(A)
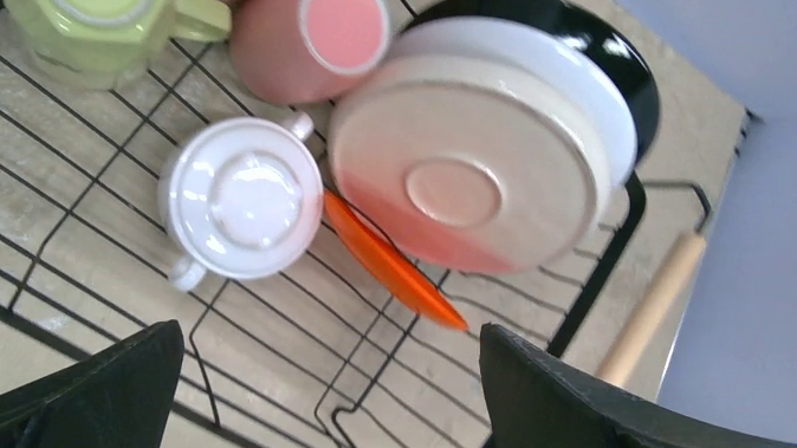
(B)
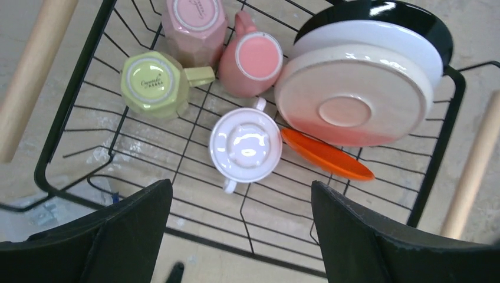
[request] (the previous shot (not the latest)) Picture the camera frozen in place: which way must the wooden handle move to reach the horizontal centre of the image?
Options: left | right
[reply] left
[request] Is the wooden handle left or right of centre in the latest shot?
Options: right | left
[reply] left
